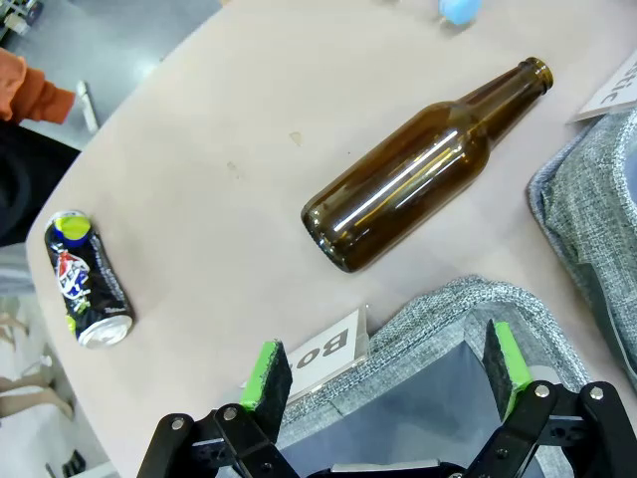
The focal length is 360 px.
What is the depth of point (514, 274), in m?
0.219
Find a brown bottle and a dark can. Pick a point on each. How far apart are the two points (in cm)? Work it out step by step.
Brown bottle: pixel (422, 169), depth ≈ 19.7 cm
Dark can: pixel (88, 280), depth ≈ 27.4 cm
Offset in the image plane ≈ 27.4 cm
Depth offset = 27.4 - 19.7 = 7.7 cm
Straight-line distance = √(offset in the image plane² + depth offset²) = √(27.4² + 7.7²) = 28.5 cm
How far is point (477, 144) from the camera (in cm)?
19.4
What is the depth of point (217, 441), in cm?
8.7
